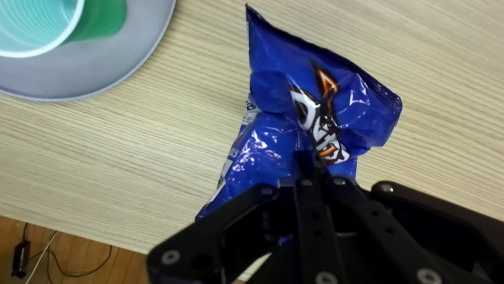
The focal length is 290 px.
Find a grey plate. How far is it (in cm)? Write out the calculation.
Pixel: (71, 73)
Edges: (8, 94), (169, 21)
Apparent size = sqrt((169 - 8)^2 + (94 - 21)^2) = 177 px
True size ≈ 17.8 cm
Depth = focal length * true size / apparent size = 290 * 17.8 / 177 = 29.2 cm
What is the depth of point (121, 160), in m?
0.33
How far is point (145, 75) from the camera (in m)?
0.30
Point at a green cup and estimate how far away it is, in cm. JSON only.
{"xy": [46, 24], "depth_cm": 27.9}
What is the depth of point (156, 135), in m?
0.32
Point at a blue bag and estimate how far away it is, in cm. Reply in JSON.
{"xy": [319, 103], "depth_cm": 14.7}
